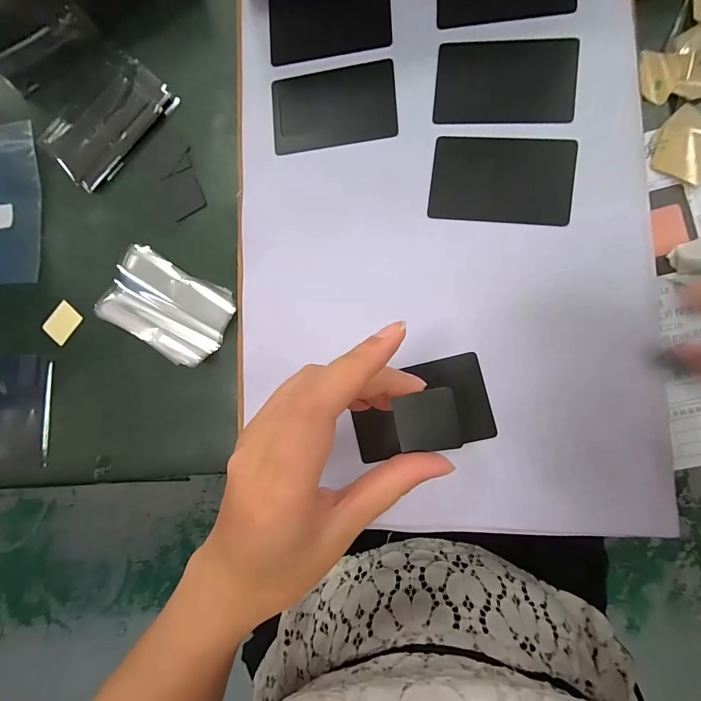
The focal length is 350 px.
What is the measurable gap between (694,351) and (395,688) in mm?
262

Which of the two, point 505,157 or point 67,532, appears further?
point 67,532

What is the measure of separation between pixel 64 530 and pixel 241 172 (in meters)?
1.359

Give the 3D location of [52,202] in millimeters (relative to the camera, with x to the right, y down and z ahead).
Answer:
(-242, -120, 288)

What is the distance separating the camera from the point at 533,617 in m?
0.296

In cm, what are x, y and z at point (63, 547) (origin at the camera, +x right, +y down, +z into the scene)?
(-89.1, 61.1, 109.8)

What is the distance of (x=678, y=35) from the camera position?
8.90 inches

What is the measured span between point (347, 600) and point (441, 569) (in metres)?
0.086

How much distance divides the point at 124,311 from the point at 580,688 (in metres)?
0.465

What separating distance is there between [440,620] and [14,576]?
1.489 m

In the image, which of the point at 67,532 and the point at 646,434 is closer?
the point at 646,434

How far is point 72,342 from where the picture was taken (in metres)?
0.284

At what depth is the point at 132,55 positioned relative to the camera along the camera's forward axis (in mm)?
288

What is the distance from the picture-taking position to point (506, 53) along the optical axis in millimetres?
227

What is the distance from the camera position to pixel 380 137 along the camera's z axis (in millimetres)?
239

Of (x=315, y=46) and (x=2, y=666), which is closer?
(x=315, y=46)

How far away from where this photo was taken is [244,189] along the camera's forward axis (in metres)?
0.248

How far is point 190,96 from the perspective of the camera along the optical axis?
0.275 meters

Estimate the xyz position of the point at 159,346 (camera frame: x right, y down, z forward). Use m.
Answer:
(-0.139, -0.003, 0.257)

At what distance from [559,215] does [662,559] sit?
1031 mm

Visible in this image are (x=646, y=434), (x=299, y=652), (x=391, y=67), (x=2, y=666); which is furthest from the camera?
(x=2, y=666)

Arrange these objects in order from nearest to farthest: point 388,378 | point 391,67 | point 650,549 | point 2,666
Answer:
point 388,378 < point 391,67 < point 650,549 < point 2,666

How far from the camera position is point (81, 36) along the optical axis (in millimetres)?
284
